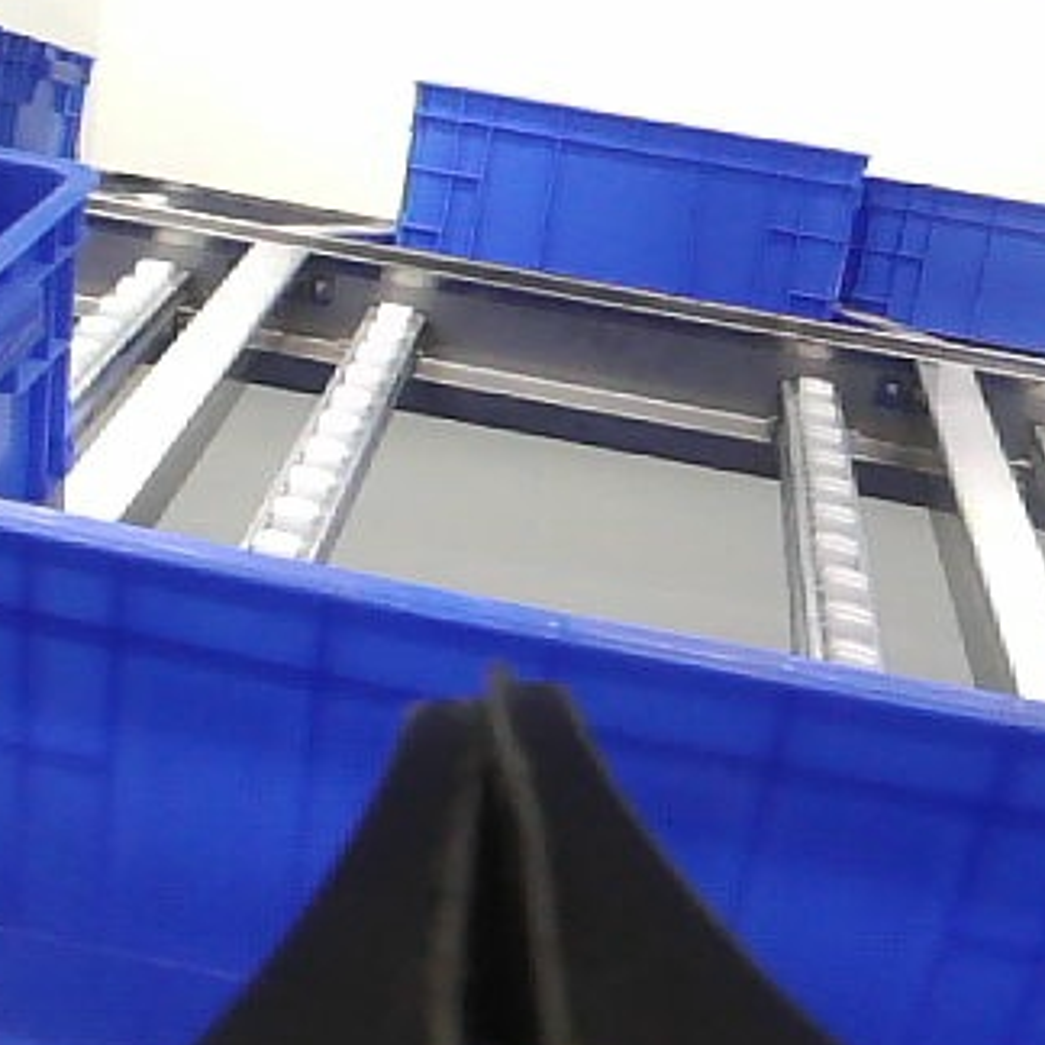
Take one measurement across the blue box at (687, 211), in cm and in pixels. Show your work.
True size ≈ 42.7 cm
Endpoints: (409, 166), (849, 238)
Size in the image = √((849 − 409)² + (238 − 166)²) = 446 px
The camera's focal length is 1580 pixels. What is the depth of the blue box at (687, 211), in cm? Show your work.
Depth = focal length × true size ÷ size in the image = 1580 × 42.7 ÷ 446 = 151.3 cm
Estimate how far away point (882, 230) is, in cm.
187.0
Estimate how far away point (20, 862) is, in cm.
53.2
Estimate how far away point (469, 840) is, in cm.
9.1
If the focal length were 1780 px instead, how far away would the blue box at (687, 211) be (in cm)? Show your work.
Depth = focal length × true size ÷ size in the image = 1780 × 42.7 ÷ 446 = 170.4 cm
